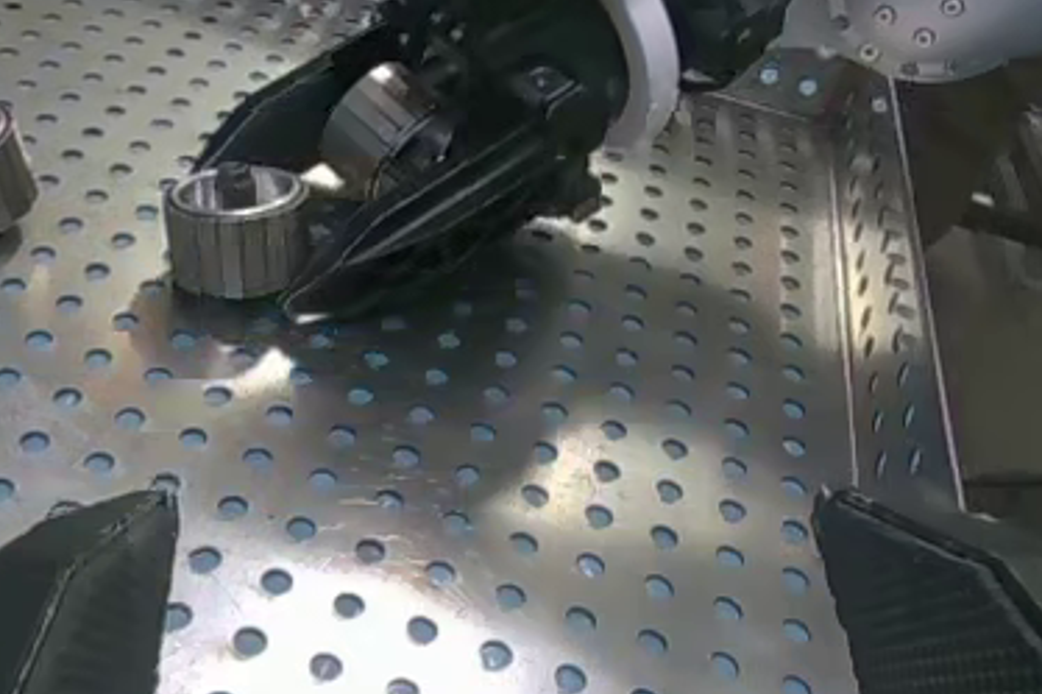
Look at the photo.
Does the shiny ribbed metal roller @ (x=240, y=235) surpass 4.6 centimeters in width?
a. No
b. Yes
a.
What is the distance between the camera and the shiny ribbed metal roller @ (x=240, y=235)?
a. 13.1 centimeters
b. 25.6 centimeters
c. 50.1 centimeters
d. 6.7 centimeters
b.
